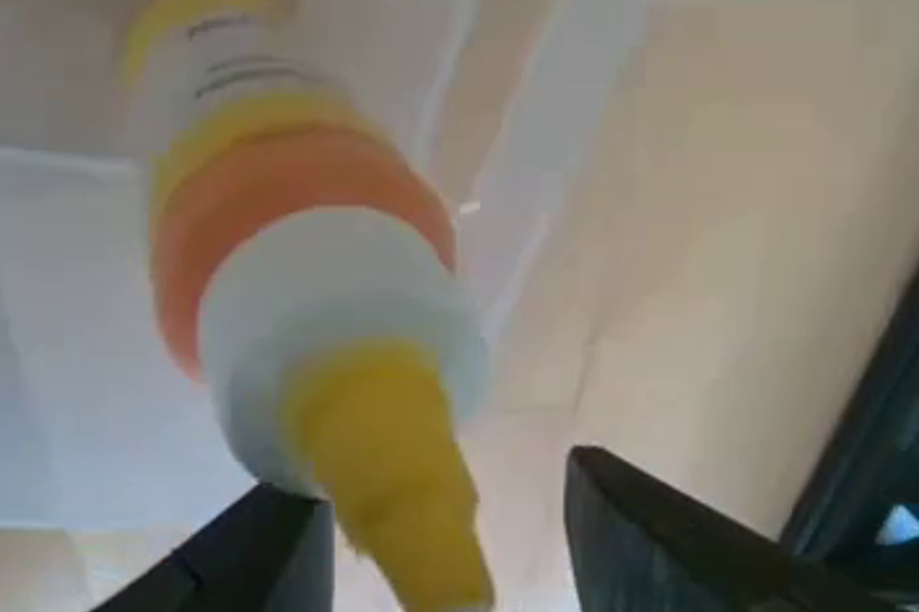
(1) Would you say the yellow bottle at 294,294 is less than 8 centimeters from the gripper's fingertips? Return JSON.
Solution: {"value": true}
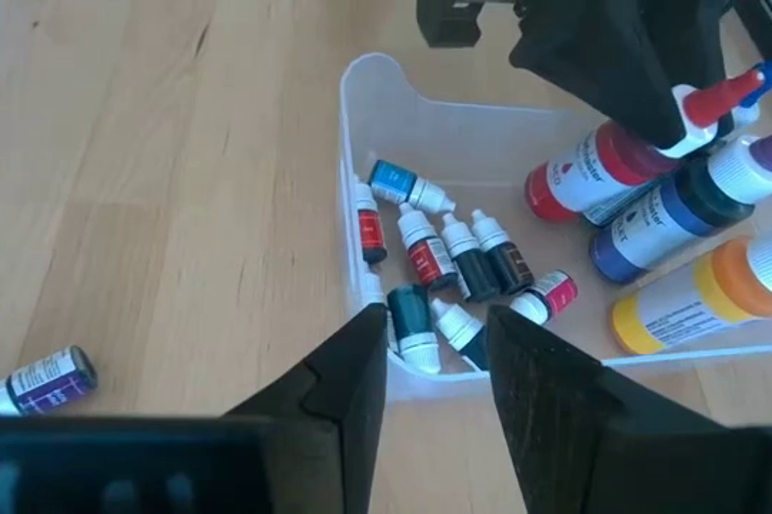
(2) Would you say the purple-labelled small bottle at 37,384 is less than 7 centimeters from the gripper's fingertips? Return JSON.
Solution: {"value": false}
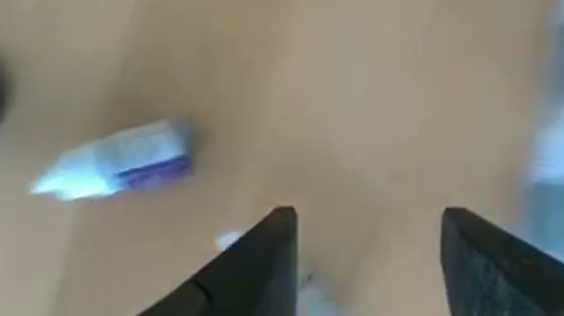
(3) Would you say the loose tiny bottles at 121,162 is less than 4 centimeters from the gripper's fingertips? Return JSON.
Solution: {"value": false}
